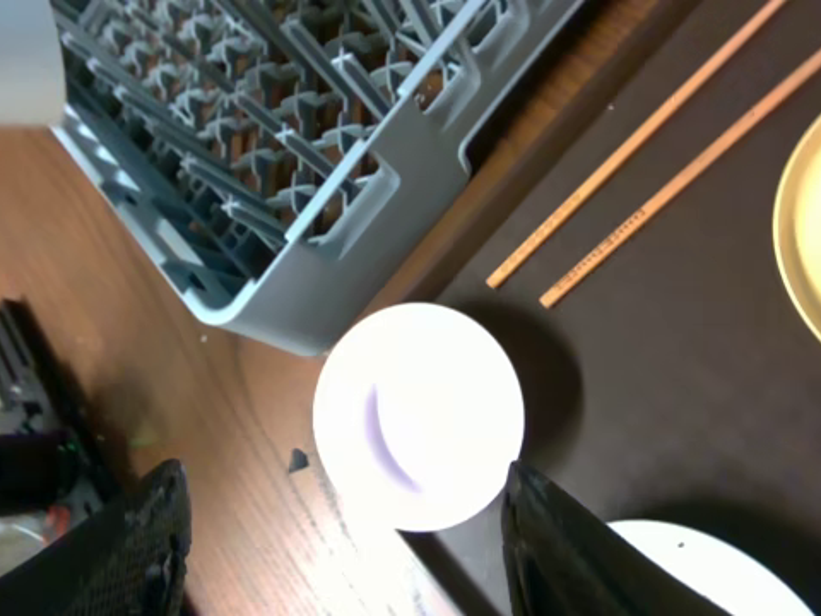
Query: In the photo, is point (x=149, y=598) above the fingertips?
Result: no
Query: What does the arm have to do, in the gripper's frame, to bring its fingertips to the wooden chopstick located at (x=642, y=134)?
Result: right: 0.169 m, up: 0.030 m, forward: 0.251 m
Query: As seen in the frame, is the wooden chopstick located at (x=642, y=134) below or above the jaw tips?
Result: above
